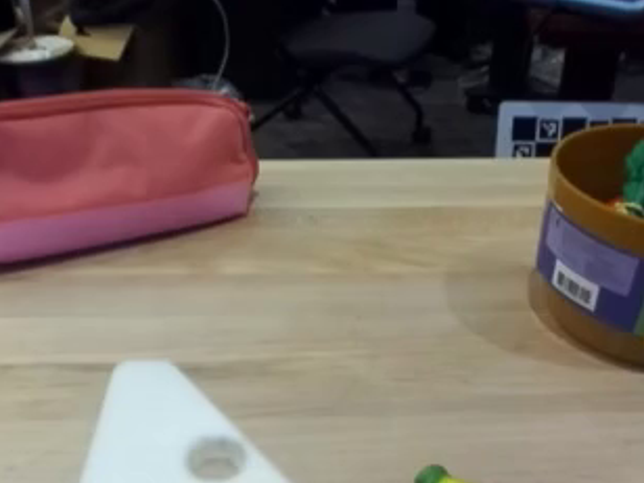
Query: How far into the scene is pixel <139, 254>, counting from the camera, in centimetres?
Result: 54.5 cm.
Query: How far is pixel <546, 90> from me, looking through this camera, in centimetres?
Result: 284.5 cm.
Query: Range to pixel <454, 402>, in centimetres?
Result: 41.8 cm.
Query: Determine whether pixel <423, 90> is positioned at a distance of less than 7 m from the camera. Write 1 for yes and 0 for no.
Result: 1
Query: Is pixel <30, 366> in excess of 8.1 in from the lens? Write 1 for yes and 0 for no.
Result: 1
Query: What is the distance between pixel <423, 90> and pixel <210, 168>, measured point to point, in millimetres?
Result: 2826 mm.
